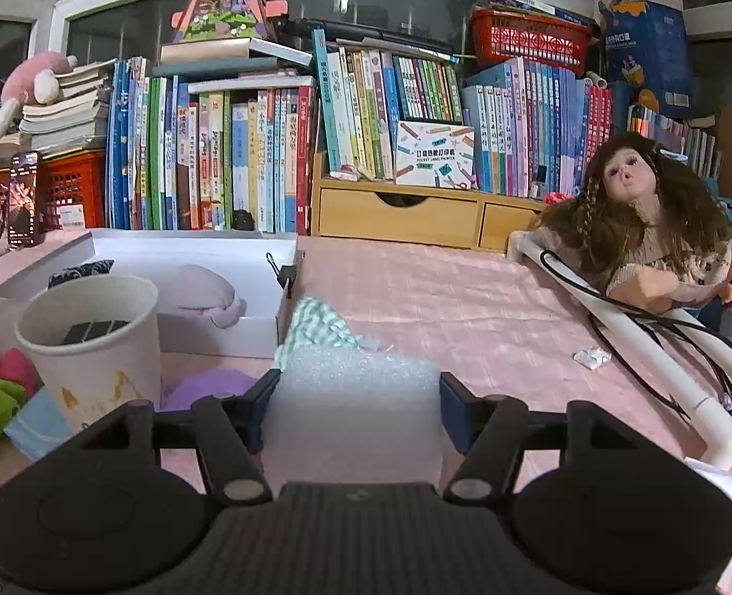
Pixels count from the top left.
How far apart are the green checked cloth @ (313, 325) and the white foam block @ (357, 396) in real space, point to point? Tell me briefly.
My estimate is 3.6 inches.
Is the spot at pixel (518, 450) further back in the scene than the spot at pixel (441, 232)? (yes/no)
No.
Hey, which is nearer the camera, the spot at pixel (131, 208) or the spot at pixel (598, 442)? Tell me briefly.
The spot at pixel (598, 442) is closest.
Depth to the doll @ (646, 228), please. Tell me briefly.
About 12.3 inches from the camera.
The white foam block @ (357, 396) — depth? Tell me briefly.
4.8 inches, roughly.
Distance of the doll @ (646, 228) relative to the paper scrap @ (591, 356)? Tell me briefly.
Looks like 6.0 inches.
Taking depth into account, what's the distance between the white box @ (258, 330) and the spot at pixel (438, 330)? Tell me briefly.
6.1 inches or so.
